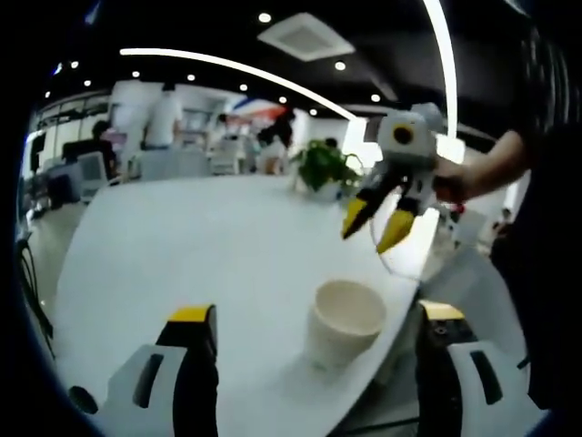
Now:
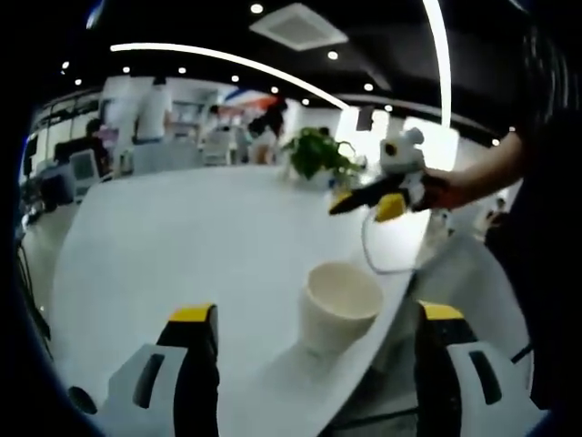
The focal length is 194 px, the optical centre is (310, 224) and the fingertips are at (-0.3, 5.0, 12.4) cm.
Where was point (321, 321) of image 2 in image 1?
[327, 337]
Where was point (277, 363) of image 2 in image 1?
[282, 374]
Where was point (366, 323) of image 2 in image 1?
[369, 339]
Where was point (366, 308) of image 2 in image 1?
[371, 324]
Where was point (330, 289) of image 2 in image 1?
[337, 306]
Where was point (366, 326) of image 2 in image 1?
[370, 341]
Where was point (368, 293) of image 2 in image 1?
[373, 310]
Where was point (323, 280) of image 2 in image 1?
[330, 299]
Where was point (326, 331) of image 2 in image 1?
[331, 346]
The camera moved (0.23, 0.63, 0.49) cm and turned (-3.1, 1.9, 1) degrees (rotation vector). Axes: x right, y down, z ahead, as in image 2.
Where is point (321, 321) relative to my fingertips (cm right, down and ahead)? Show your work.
Match in image 1: (327, 337)
Lens distortion: too large to triangulate
Depth by eye ~ 14.1 cm
Right of the camera ~ 0.9 cm
Down from the camera ~ 7.7 cm
From the fingertips = (right, down, depth) - fingertips = (0.9, 7.7, 14.1) - (-0.3, 5.0, 12.4) = (1.2, 2.7, 1.7) cm
Between the fingers? no
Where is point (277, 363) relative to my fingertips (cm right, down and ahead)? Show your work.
Match in image 1: (282, 374)
Lens distortion: too large to triangulate
Depth by eye ~ 17.5 cm
Right of the camera ~ -3.7 cm
Down from the camera ~ 15.7 cm
From the fingertips = (right, down, depth) - fingertips = (-3.7, 15.7, 17.5) - (-0.3, 5.0, 12.4) = (-3.4, 10.7, 5.1) cm
Between the fingers? no
